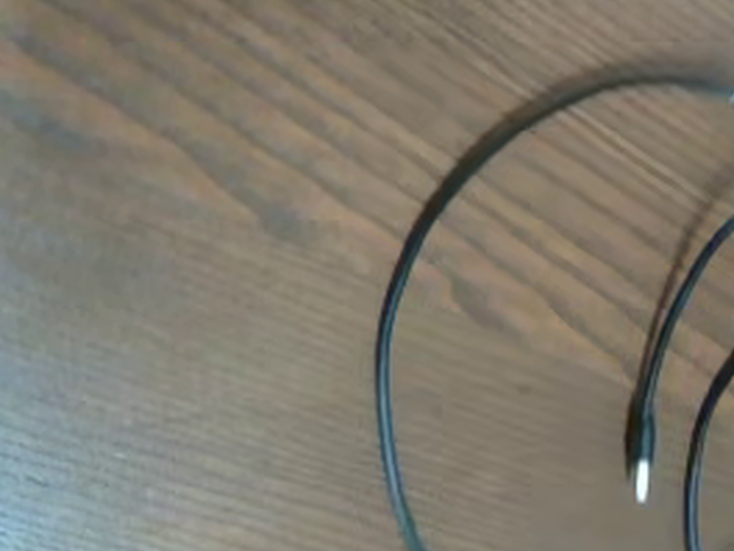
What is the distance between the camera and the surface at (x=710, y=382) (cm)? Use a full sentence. The estimated depth of the surface at (x=710, y=382) from the camera is 40.4 centimeters.
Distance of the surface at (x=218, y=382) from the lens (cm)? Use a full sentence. The distance between the lens and the surface at (x=218, y=382) is 30.3 centimeters.
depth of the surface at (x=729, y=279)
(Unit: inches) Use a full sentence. The surface at (x=729, y=279) sits 15.8 inches from the camera.
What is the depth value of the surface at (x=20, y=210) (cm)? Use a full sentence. The camera is separated from the surface at (x=20, y=210) by 26.7 centimeters.
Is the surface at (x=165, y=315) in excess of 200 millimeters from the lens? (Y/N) Y
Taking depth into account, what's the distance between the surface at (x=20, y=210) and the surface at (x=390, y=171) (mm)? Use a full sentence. Measured in 3D, the distance from the surface at (x=20, y=210) to the surface at (x=390, y=171) is 125 millimeters.
